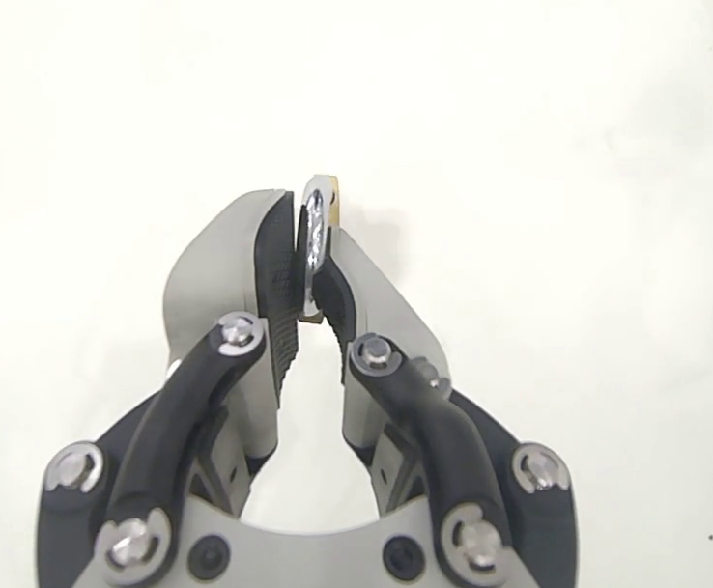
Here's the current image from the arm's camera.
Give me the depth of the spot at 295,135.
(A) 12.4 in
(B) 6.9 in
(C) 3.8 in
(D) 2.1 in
(B) 6.9 in
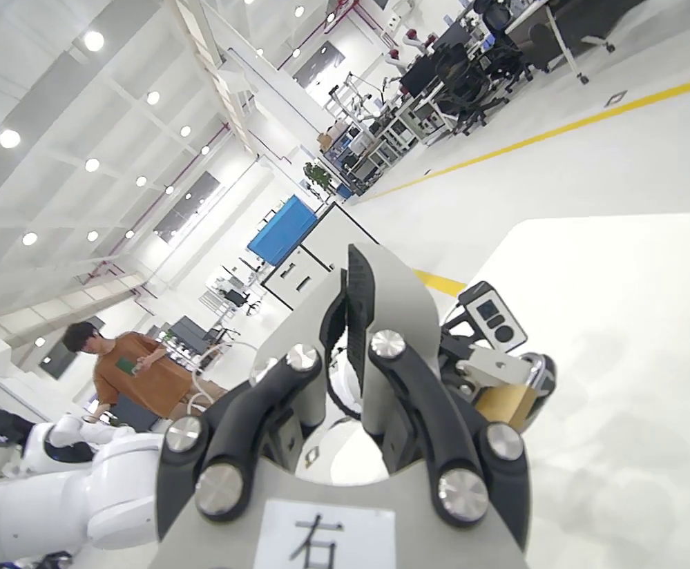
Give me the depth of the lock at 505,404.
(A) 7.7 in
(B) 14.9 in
(A) 7.7 in
